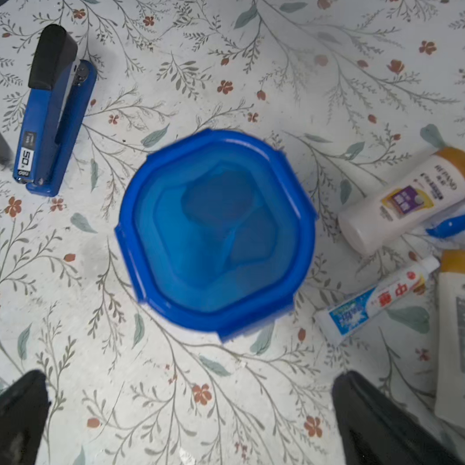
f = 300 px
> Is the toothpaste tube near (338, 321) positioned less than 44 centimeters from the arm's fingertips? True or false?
true
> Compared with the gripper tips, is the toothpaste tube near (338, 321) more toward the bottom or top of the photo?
top
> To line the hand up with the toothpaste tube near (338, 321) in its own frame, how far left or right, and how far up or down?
right 11.5 centimeters, down 8.9 centimeters
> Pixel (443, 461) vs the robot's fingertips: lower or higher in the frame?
lower
